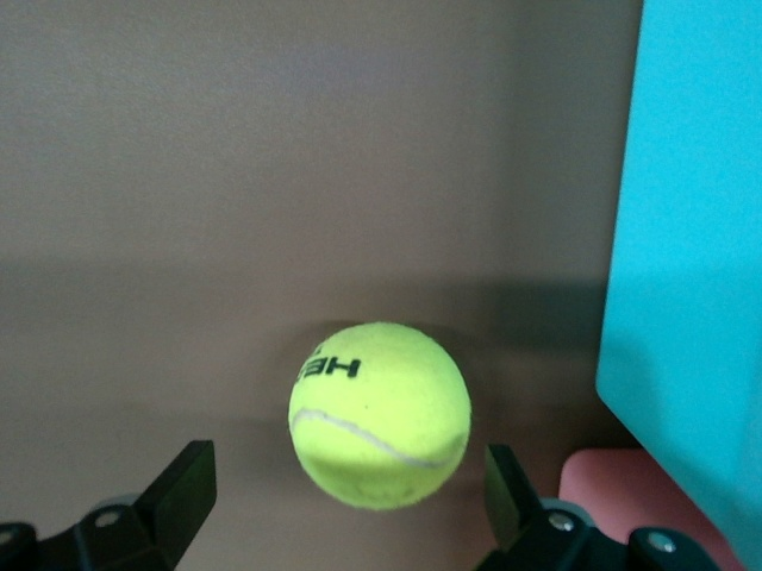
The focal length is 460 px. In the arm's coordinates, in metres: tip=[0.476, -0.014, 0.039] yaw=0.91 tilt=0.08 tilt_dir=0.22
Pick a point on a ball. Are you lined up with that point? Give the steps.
Ball: at (380, 415)
Spot straight below the gripper: (353, 454)
Offset right in the picture ≈ 0.009 m
Offset up in the picture ≈ 0.023 m
Picture right, in the arm's axes = (cos(yaw), sin(yaw)) = (cos(0.91), sin(0.91)) = (0.614, 0.790)
Picture up, in the arm's axes = (-sin(yaw), cos(yaw)) = (-0.790, 0.614)
Move = offset right * picture right + offset up * picture up = 0.009 * (0.614, 0.790) + 0.023 * (-0.790, 0.614) = (-0.013, 0.021) m
New position = tip + move = (0.476, -0.014) + (-0.013, 0.021) = (0.463, 0.007) m
Length of the move = sqrt((-0.013)^2 + 0.021^2) = 0.025 m
Lined up (within 0.02 m)? 0.025 >= 0.02, so no
